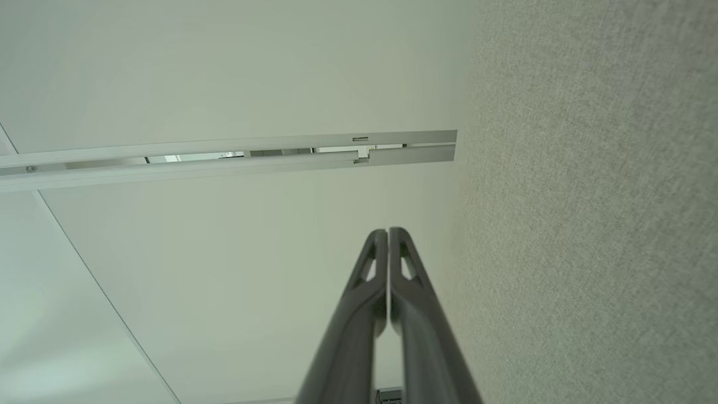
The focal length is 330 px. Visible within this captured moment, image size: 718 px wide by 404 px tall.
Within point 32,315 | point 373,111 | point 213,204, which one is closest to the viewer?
point 373,111

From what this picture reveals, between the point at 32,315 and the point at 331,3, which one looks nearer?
the point at 331,3

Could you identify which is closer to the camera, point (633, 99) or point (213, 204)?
point (633, 99)

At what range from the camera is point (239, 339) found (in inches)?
42.51

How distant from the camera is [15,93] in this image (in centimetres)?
69.0

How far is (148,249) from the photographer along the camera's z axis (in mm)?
893

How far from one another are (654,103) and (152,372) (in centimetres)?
147.4

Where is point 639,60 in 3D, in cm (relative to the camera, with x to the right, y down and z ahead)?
(12.1, -6.1, 13.4)

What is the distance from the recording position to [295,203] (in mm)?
836

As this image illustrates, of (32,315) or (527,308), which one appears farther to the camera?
(32,315)

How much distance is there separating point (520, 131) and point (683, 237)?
13.6cm

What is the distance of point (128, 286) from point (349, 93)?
82.6cm

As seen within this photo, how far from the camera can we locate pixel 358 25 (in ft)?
2.088

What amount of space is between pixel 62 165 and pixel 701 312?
1035mm

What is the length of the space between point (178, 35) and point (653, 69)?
0.738 metres

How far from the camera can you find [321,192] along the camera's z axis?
2.697 feet

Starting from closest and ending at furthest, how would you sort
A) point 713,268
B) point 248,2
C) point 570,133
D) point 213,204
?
point 713,268 < point 570,133 < point 248,2 < point 213,204

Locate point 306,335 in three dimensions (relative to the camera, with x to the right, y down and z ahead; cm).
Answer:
(-17.0, 43.8, 108.3)

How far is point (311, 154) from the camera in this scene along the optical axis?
0.774m

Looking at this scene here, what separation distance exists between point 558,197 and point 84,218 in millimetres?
1033

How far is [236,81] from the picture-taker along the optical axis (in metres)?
0.688

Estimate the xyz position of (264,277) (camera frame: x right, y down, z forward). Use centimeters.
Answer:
(-26.7, 21.7, 95.2)

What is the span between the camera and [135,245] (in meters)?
0.885
